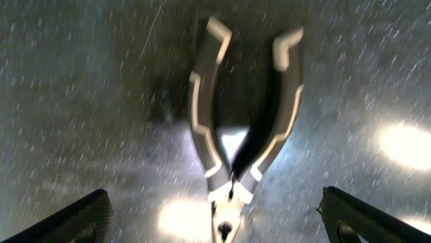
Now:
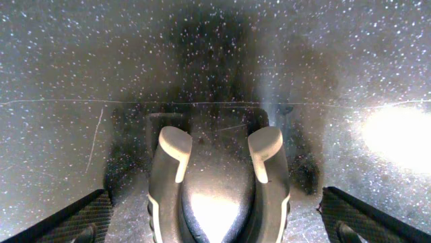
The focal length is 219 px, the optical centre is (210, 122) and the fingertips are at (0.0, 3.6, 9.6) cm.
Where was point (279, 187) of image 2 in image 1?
[295, 77]
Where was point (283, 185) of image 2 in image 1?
[298, 75]
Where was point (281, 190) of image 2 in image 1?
[297, 80]
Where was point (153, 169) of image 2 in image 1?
[198, 52]
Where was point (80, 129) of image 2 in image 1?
[140, 21]
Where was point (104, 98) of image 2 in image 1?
out of view
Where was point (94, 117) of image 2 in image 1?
[154, 9]
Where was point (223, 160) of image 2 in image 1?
[249, 64]
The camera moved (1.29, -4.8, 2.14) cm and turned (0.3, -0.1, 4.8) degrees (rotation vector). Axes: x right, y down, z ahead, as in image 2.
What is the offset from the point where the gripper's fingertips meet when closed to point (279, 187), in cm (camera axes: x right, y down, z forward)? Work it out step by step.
In image 1: (295, 77)
Lens distortion: small
With the camera's turn undone = (295, 77) rotated by (-0.3, 0.1, -4.8) degrees = (291, 71)
Parallax in y = 71 - 187 = -116 px
Pixels from centre = 71 - 122 = -51 px
Depth = (focal length × move down - pixels from centre × move ahead) / parallax = (219 × (-4.8) - (-51) × 2.14) / (-116) = (-1051.2 - (-109.14)) / (-116) = -942.06 / (-116) = 8.1 cm
Right of the camera = (x - centre x) × depth / focal length = (279 - 210) × 8.1 / 219 = 2.6 cm
Down from the camera = (y - centre y) × depth / focal length = (187 - 122) × 8.1 / 219 = 2.4 cm
Offset = (right, down, depth) - fingertips = (2.6, 2.4, 8.1) - (0.0, 3.6, 9.6) = (2.6, -1.2, -1.5) cm
Between the fingers? maybe
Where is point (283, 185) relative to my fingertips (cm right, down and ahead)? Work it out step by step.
In image 1: (298, 75)
Lens distortion: small
With the camera's turn undone = (298, 75) rotated by (-0.3, 0.1, -4.8) degrees = (294, 69)
Parallax in y = 69 - 185 = -116 px
Pixels from centre = 69 - 122 = -53 px
Depth = (focal length × move down - pixels from centre × move ahead) / parallax = (219 × (-4.8) - (-53) × 2.14) / (-116) = (-1051.2 - (-113.42)) / (-116) = -937.78 / (-116) = 8.1 cm
Right of the camera = (x - centre x) × depth / focal length = (283 - 210) × 8.1 / 219 = 2.7 cm
Down from the camera = (y - centre y) × depth / focal length = (185 - 122) × 8.1 / 219 = 2.3 cm
Offset = (right, down, depth) - fingertips = (2.7, 2.3, 8.1) - (0.0, 3.6, 9.6) = (2.7, -1.3, -1.5) cm
Between the fingers? maybe
